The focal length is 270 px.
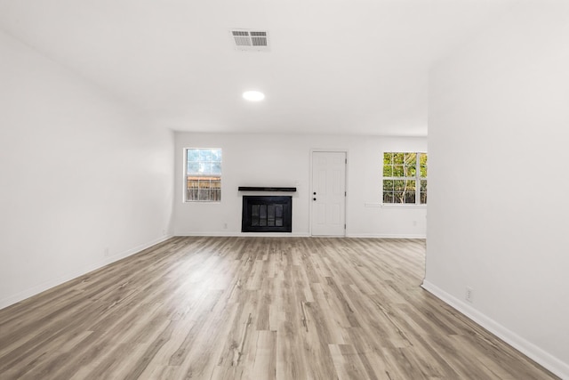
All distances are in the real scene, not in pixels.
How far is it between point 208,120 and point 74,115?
241 centimetres

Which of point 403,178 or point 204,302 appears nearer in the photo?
point 204,302

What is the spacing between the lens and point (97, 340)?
6.21 ft

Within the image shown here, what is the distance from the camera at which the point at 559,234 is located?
162 cm

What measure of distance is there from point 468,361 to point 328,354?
887 millimetres

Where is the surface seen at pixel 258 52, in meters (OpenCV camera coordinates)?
(-0.27, -1.39, 2.69)

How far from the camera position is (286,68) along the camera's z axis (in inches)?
120

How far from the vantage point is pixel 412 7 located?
2.02 m

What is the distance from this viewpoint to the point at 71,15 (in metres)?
2.15

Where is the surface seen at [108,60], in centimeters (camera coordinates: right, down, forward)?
(-194, -142, 293)

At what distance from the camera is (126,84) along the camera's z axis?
359 centimetres

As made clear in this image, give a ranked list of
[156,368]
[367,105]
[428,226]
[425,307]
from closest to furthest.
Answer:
1. [156,368]
2. [425,307]
3. [428,226]
4. [367,105]

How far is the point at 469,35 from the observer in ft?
7.69

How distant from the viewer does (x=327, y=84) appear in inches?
137

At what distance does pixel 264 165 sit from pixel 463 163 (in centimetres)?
470

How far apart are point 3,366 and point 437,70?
4.31 m

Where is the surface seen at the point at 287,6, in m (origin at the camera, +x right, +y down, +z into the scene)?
(0.02, -1.39, 2.02)

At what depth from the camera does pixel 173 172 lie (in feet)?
21.1

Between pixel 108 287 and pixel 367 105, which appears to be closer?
pixel 108 287

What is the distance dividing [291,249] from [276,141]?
2.83 meters

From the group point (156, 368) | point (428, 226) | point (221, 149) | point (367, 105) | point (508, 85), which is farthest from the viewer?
point (221, 149)

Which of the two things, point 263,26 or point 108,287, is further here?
point 108,287

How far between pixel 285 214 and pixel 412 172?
3.46 metres
